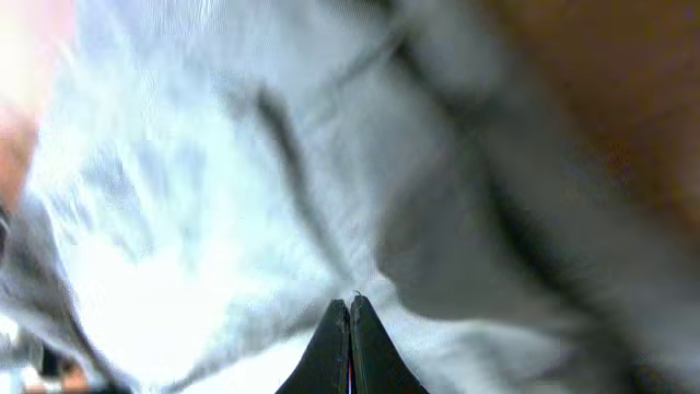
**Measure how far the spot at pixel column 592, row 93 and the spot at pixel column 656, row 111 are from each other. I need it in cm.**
1.4 cm

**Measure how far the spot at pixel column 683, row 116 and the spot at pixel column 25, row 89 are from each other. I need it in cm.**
40.3 cm

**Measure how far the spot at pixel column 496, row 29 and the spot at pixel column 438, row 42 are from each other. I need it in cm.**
1.7 cm

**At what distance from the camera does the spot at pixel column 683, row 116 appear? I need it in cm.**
8.3 cm

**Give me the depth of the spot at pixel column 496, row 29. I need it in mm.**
98 mm

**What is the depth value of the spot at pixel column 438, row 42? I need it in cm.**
10.9 cm

